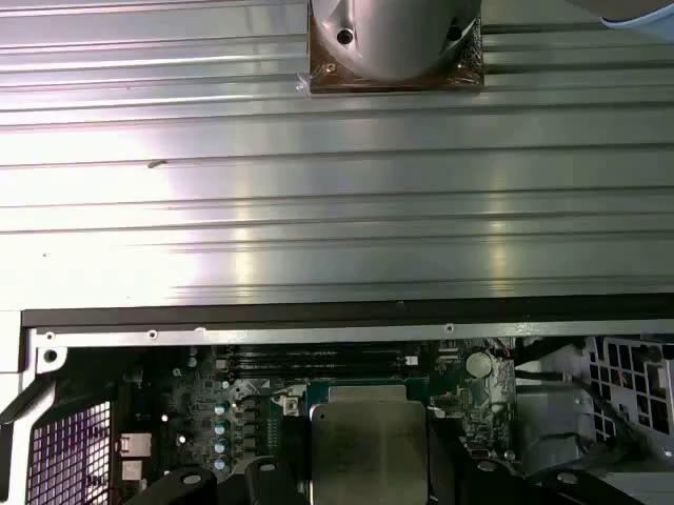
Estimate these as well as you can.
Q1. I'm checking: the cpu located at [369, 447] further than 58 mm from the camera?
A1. Yes

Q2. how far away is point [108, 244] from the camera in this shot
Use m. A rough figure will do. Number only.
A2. 0.38

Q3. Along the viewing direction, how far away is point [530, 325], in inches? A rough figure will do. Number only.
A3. 7

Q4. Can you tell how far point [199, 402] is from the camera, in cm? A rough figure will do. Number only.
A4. 34

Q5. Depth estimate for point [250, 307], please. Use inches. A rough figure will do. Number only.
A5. 8

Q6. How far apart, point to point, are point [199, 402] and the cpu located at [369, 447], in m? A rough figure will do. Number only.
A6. 0.24

